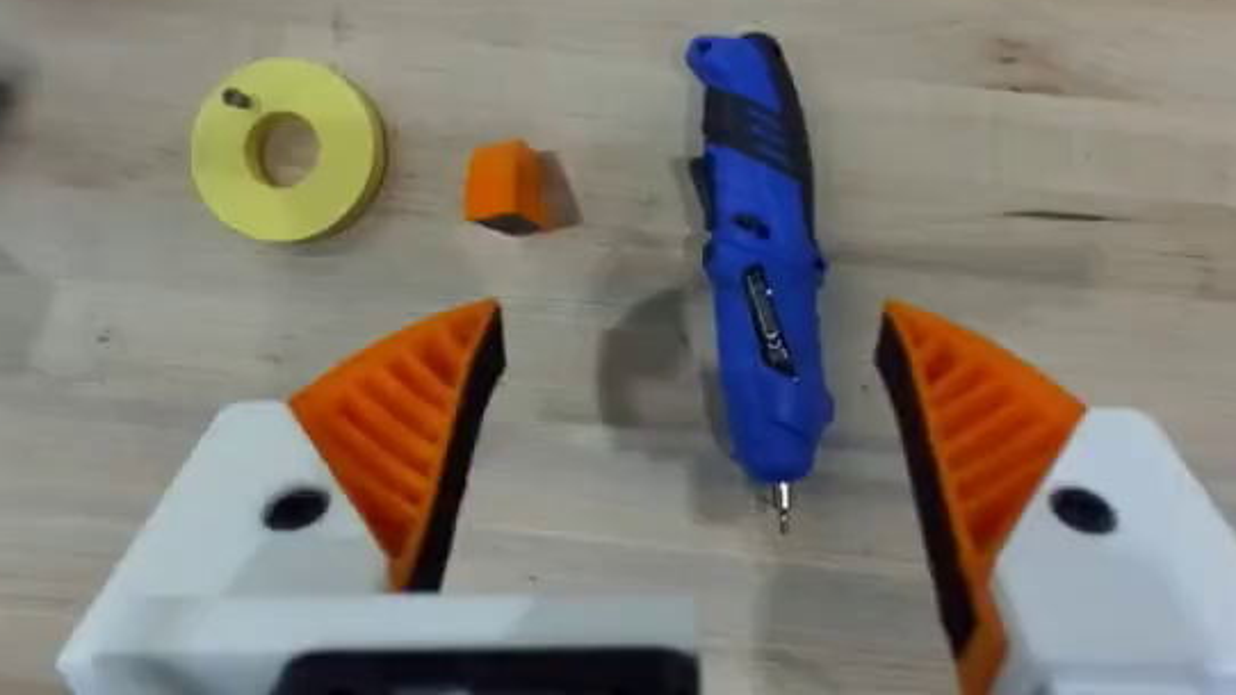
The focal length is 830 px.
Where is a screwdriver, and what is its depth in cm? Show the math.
Position in the image: (753, 263)
Endpoints: (733, 35), (791, 482)
Apparent size = sqrt((791 - 733)^2 + (482 - 35)^2) = 451 px
Real size ≈ 20.4 cm
Depth = focal length * real size / apparent size = 830 * 20.4 / 451 = 37.5 cm
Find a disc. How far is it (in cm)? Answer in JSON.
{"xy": [283, 149], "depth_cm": 41.6}
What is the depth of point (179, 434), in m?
0.416
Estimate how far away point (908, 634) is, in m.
0.405
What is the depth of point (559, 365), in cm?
41.2
